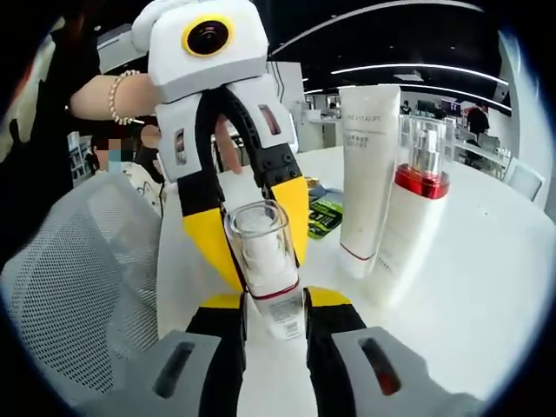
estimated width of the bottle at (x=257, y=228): 27 millimeters
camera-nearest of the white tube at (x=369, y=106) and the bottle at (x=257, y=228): The bottle
